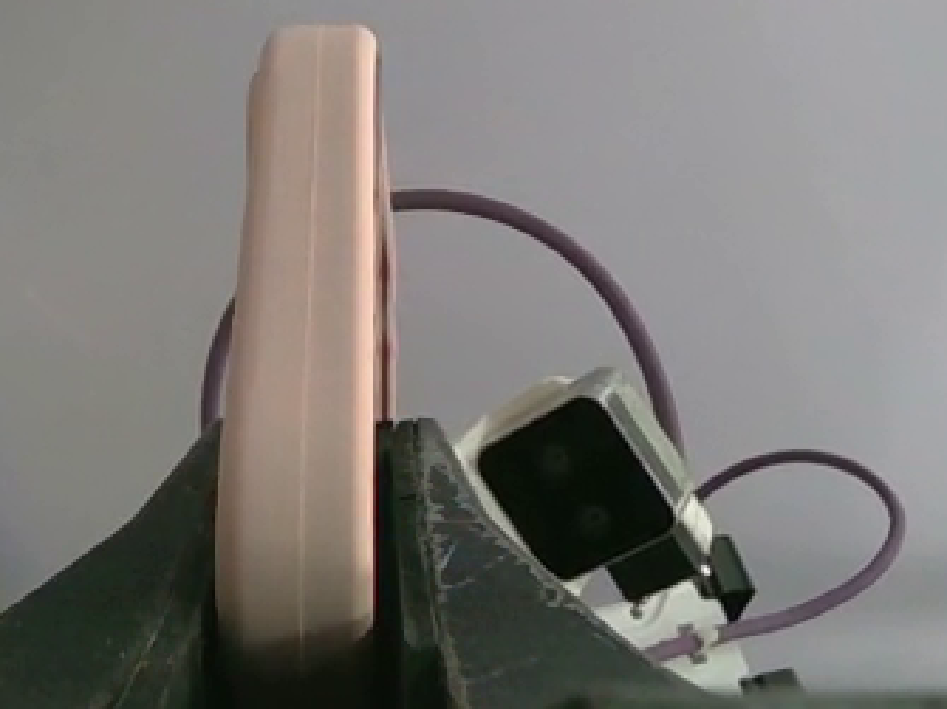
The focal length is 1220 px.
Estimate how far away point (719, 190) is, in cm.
84.1
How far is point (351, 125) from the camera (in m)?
0.114
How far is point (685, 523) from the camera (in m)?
0.304
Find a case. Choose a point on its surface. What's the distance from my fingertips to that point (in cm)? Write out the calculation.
Where the fingertips would meet: pixel (333, 441), depth ≈ 14.8 cm
Case: pixel (306, 283), depth ≈ 10.2 cm
Ahead = object depth − fingertip depth = 10.2 − 14.8 = -4.6 cm
Right of the fingertips ≈ 0.0 cm
Down from the fingertips ≈ -2.1 cm
Straight-line distance = √(ahead² + right² + down²) = √((-4.6)² + 0.0² + (-2.1)²) = 5.1 cm
